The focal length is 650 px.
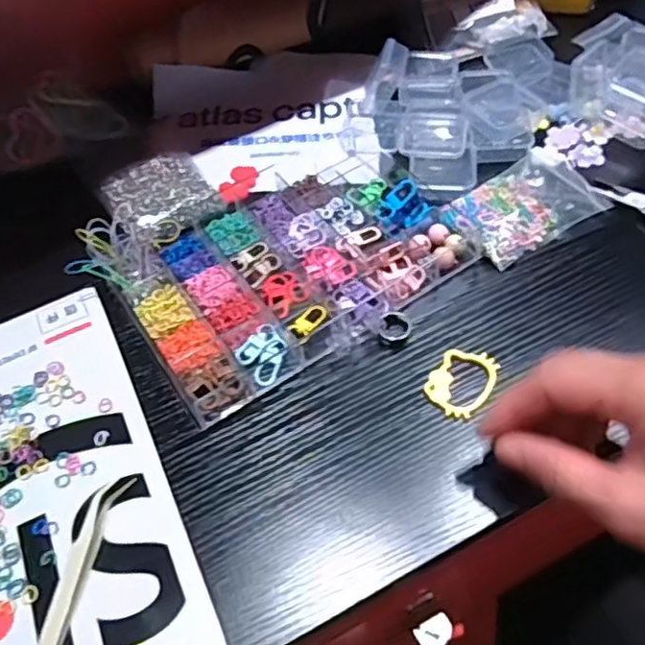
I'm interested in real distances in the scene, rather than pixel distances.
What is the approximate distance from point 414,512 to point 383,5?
42.0 cm

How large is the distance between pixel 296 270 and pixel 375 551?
0.182 meters

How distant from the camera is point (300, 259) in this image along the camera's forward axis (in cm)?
41.8

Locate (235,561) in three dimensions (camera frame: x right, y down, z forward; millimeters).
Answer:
(-43, 118, 320)

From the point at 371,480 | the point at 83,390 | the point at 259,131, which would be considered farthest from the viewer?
the point at 259,131

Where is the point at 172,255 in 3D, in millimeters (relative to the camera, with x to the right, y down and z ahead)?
(-100, -44, 429)

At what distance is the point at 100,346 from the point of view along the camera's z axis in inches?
15.55

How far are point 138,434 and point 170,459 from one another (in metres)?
0.025

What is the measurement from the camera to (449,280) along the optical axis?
1.374 feet

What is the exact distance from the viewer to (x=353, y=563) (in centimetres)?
32.3

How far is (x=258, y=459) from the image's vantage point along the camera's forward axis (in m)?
0.354

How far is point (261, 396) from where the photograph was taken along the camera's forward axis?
372 mm

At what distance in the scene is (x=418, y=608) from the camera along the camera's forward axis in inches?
14.34

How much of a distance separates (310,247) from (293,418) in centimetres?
12.0

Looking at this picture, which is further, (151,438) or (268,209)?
(268,209)

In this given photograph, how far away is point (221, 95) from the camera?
53.3 cm

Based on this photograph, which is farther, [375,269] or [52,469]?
[375,269]

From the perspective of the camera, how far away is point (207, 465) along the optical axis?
1.154 ft

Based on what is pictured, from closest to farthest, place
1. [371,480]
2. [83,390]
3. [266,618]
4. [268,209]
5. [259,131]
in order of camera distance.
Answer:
[266,618] < [371,480] < [83,390] < [268,209] < [259,131]

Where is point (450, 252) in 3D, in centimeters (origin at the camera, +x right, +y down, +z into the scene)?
(8.1, -4.4, 41.1)

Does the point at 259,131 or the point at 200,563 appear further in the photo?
the point at 259,131

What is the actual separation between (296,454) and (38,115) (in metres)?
0.333

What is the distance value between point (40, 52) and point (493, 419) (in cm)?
43.3
